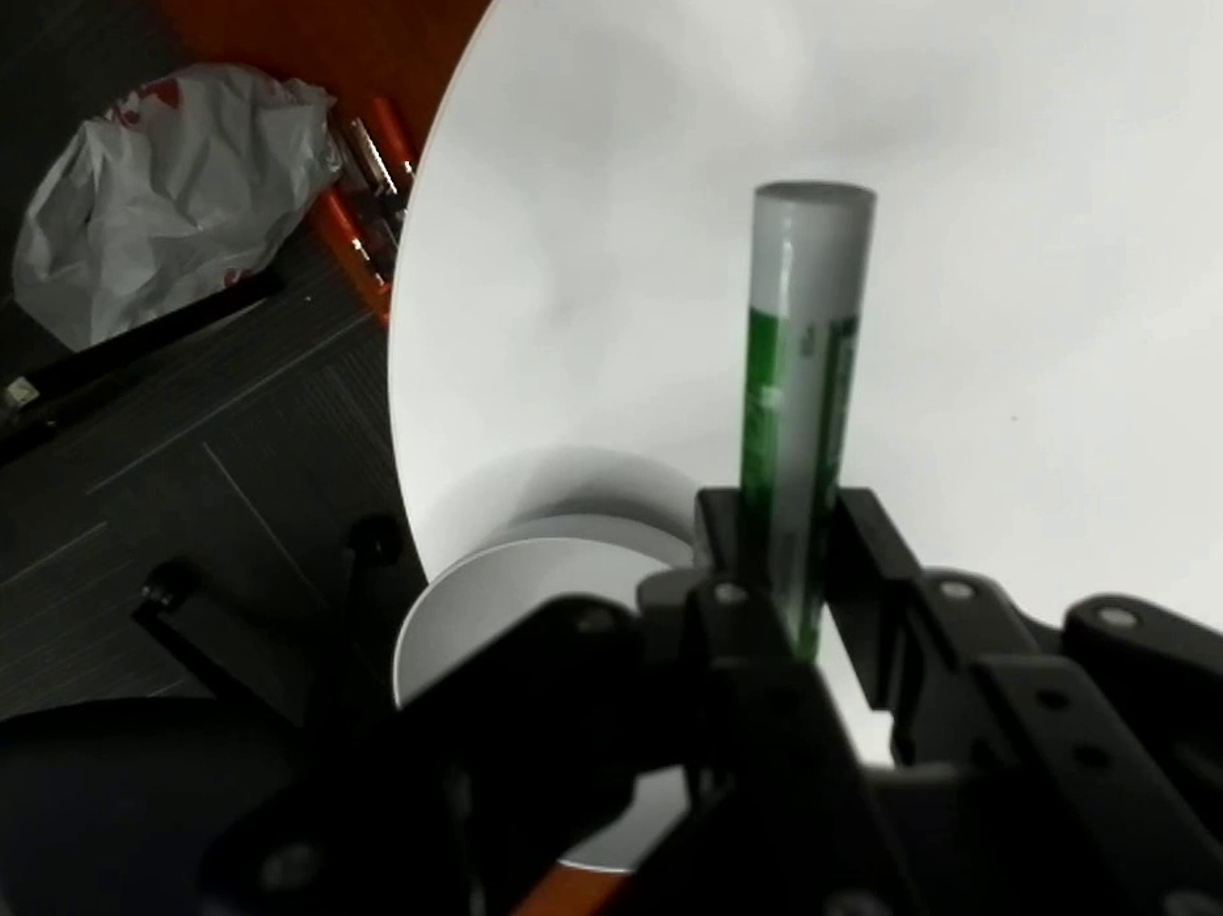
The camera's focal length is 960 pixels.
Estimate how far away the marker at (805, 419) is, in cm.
14.9
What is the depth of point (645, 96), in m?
0.367
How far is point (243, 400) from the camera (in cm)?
136.7
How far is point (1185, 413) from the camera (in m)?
0.369
